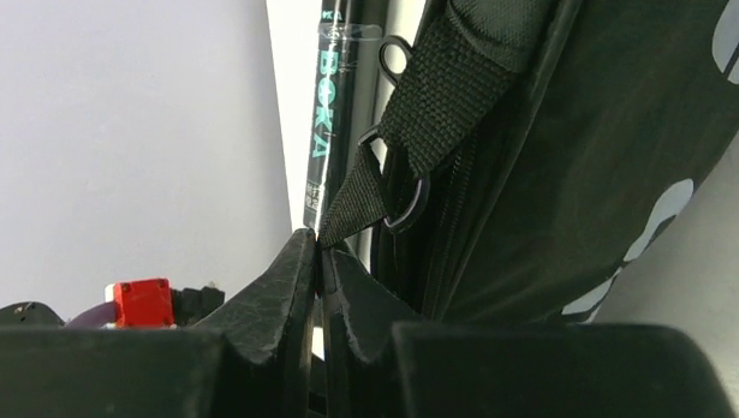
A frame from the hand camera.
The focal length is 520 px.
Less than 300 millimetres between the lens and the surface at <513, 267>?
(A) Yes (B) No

(A)

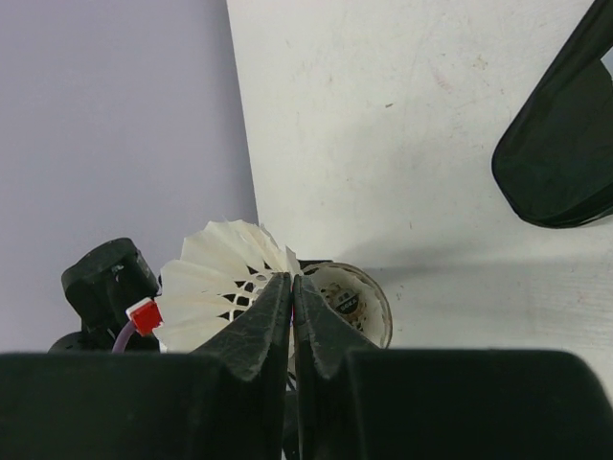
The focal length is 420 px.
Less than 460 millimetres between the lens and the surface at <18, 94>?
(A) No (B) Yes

(A)

